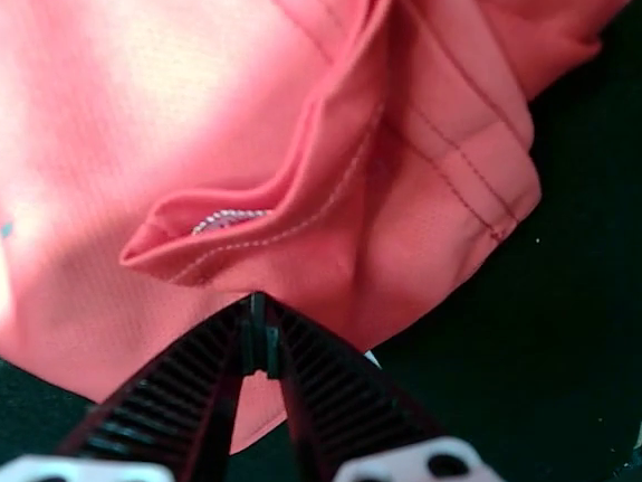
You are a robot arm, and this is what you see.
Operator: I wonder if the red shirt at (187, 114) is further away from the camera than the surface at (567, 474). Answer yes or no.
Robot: No
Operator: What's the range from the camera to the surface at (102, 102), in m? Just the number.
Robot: 0.106
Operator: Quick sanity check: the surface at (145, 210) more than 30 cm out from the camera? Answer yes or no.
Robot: No
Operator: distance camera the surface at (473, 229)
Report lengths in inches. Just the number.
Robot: 5.4
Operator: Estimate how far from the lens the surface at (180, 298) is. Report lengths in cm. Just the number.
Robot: 13.0
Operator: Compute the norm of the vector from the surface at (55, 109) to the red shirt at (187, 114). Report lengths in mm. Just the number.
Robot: 27
